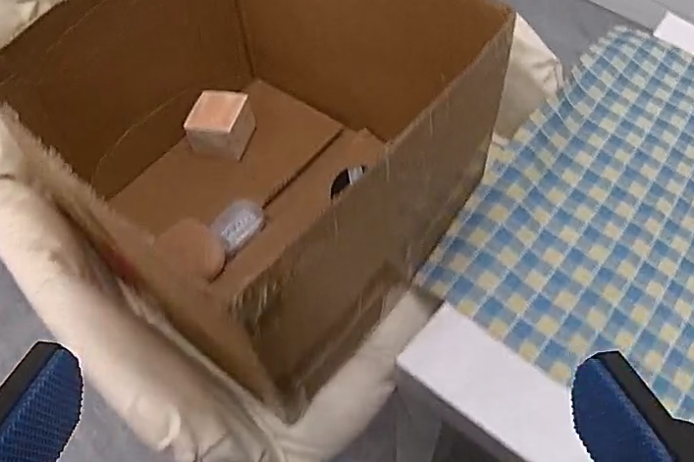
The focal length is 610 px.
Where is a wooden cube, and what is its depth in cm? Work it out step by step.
Position in the image: (219, 126)
Edges: (186, 118), (254, 129)
Size in pixels = sqrt((254 - 186)^2 + (129 - 118)^2) = 69 px
True size: about 6.8 cm
Depth = focal length * true size / size in pixels = 610 * 6.8 / 69 = 60.1 cm
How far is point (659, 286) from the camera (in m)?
0.44
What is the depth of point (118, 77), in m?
0.53
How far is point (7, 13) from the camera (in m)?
0.53
